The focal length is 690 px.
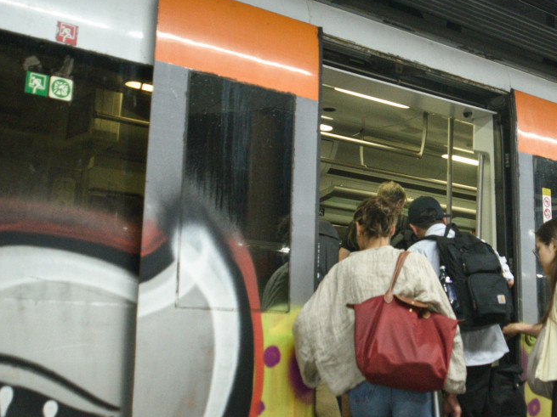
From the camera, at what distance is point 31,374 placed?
2.33 metres

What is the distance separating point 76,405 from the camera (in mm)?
2396

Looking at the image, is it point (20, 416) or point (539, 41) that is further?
point (539, 41)

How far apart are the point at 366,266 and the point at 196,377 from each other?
81 cm

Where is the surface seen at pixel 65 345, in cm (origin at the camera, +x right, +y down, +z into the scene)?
(-73, 47, 241)

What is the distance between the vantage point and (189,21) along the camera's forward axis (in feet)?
9.51

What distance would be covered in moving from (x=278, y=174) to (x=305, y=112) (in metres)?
0.34

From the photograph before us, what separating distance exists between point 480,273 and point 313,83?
1.22m

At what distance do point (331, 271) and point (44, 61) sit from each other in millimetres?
1360

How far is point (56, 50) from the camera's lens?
2625 millimetres

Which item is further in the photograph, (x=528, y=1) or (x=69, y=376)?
(x=528, y=1)

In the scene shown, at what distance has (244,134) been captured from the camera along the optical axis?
295 cm

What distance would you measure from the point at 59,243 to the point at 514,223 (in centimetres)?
248

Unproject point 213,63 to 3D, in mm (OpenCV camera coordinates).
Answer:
(-263, -600, 2924)

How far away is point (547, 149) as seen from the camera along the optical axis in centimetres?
401

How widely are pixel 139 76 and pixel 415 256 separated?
1.33m

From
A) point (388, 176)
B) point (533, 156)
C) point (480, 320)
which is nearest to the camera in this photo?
point (480, 320)

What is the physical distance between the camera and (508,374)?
11.4 feet

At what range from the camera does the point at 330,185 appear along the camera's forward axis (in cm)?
698

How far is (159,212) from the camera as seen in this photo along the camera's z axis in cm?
266

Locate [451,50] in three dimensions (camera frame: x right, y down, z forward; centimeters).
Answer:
(96, -88, 381)

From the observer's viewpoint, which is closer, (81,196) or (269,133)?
(81,196)

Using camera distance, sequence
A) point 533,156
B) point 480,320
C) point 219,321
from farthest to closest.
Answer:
point 533,156 → point 480,320 → point 219,321
